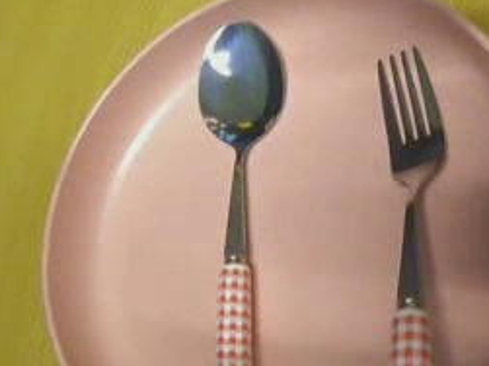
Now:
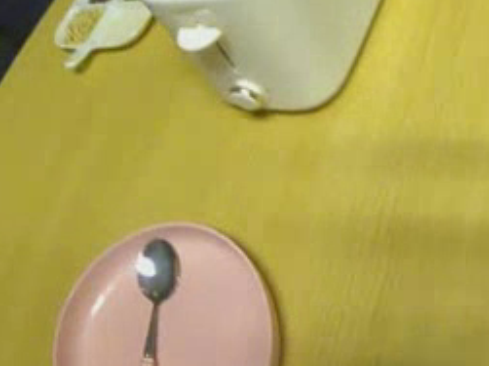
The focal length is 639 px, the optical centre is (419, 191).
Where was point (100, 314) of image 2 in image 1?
[129, 179]
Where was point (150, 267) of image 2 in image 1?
[228, 66]
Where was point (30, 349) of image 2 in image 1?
[15, 269]
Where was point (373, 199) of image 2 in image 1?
out of view
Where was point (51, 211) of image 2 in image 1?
[46, 39]
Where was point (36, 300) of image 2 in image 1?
[21, 184]
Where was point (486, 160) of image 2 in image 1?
out of view
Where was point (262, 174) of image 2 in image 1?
out of view
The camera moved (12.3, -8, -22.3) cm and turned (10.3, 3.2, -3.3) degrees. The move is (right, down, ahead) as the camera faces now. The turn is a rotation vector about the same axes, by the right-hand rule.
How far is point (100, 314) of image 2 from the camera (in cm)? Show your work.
Match in image 1: (129, 179)
Lens distortion: too large to triangulate
Depth ≈ 46.2 cm
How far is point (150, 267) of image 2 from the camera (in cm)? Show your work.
Match in image 1: (228, 66)
Lens distortion: too large to triangulate
Depth ≈ 46.0 cm
